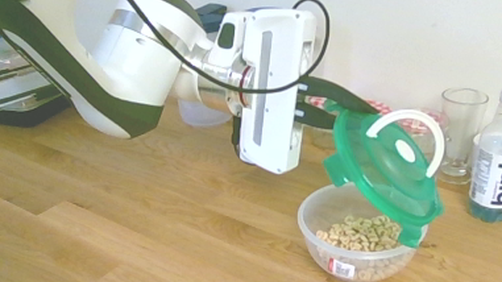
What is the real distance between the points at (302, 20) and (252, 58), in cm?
7.9
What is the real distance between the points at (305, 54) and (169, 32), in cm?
16.0
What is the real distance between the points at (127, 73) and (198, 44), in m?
0.110
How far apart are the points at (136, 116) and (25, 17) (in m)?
0.172
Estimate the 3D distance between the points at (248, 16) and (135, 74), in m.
0.147
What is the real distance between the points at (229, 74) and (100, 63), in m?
0.146
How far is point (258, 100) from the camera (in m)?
0.646
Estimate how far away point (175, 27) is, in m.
0.599
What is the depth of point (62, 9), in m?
0.445
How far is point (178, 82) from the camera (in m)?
0.670
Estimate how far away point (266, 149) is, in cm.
65.7
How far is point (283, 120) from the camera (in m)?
0.632
